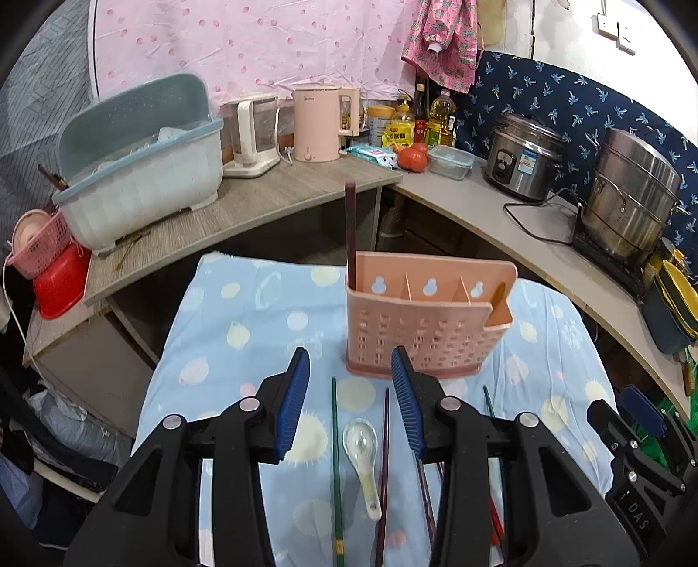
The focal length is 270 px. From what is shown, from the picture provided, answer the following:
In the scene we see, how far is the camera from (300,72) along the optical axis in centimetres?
66.0

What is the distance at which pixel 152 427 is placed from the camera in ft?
0.777

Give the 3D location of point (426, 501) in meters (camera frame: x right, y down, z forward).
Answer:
(0.082, 0.231, 0.206)

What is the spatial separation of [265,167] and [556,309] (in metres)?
0.752

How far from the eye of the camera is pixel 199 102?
456mm

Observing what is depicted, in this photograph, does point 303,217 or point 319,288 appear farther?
point 303,217

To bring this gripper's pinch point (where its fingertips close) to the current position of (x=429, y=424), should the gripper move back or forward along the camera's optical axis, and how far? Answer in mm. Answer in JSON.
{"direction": "back", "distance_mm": 60}

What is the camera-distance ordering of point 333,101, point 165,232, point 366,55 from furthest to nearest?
point 366,55, point 333,101, point 165,232

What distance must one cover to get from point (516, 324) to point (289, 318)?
0.359 metres

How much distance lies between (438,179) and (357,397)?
0.699 meters

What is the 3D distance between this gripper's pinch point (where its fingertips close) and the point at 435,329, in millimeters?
147

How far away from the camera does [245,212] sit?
50.6cm

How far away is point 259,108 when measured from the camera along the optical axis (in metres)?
0.561

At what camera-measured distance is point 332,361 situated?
13.37 inches

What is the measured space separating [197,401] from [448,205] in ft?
2.160

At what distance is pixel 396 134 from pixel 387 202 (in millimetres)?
251

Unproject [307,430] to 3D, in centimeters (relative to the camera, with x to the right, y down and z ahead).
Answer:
(-4.8, 16.7, 27.0)

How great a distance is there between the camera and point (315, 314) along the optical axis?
0.389m

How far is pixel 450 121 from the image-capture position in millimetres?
886

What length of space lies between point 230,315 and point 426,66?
111.2 centimetres

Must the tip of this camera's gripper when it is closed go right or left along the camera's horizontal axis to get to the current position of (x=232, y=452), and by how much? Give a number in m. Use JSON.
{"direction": "left", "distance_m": 0.030}

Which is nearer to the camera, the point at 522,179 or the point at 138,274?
the point at 138,274

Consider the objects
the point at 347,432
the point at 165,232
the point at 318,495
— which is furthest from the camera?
the point at 165,232

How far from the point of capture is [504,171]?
680mm

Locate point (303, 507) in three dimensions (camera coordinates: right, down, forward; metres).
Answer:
(-0.048, 0.231, 0.203)

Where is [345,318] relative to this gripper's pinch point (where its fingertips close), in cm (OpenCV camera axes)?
(-0.6, 1.6, 25.7)

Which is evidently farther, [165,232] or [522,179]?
[522,179]
